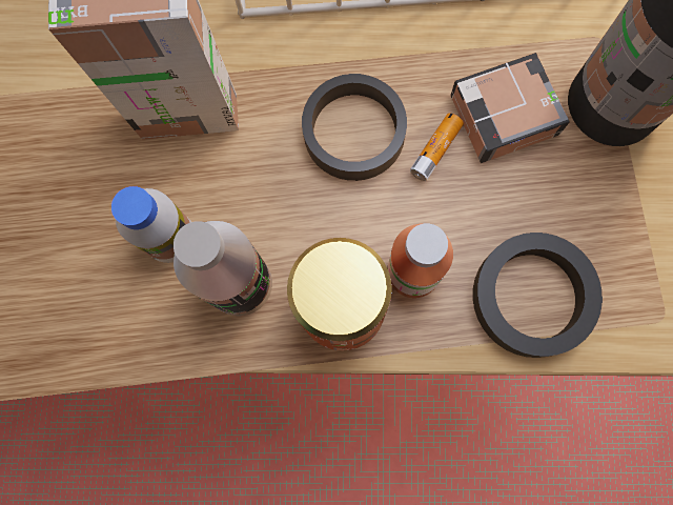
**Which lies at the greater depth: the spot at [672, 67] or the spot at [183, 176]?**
the spot at [183, 176]

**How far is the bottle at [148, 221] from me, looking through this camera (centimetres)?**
47.0 centimeters

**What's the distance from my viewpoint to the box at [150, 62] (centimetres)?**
45.5 centimeters

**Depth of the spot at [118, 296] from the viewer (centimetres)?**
54.9 centimeters

